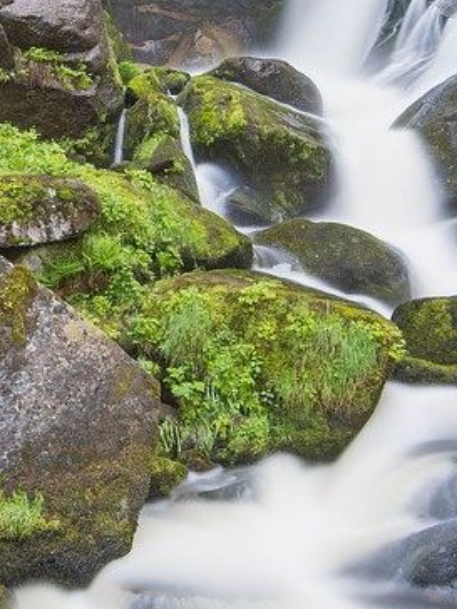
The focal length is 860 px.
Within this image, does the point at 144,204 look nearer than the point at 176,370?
No

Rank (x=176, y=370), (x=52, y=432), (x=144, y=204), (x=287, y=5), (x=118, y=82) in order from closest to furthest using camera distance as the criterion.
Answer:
1. (x=52, y=432)
2. (x=176, y=370)
3. (x=144, y=204)
4. (x=118, y=82)
5. (x=287, y=5)

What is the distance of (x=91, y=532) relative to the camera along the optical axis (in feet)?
16.9

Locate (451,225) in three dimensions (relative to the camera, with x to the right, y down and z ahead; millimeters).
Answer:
(2596, -938, 9909)

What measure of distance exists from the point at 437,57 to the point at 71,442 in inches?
362

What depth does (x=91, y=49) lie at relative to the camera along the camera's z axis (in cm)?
983

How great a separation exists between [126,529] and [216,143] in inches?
256

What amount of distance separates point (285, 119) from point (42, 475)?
285 inches

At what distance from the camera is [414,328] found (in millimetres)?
7561

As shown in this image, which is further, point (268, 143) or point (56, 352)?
point (268, 143)

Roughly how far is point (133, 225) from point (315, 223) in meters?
2.60

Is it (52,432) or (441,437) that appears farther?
(441,437)

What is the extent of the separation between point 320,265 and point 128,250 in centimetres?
245

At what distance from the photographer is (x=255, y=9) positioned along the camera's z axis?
1599cm

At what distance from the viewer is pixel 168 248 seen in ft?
25.1

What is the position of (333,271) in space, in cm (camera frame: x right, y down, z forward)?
(109, -35, 886)

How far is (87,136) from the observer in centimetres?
990

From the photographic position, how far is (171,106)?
11.0m

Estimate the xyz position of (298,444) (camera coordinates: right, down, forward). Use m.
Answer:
(0.52, 0.99, 6.43)

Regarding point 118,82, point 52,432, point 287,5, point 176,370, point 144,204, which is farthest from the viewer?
point 287,5

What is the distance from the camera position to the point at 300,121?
38.0ft

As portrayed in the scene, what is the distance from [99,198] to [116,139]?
3.46 meters

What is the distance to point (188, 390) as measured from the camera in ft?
20.7
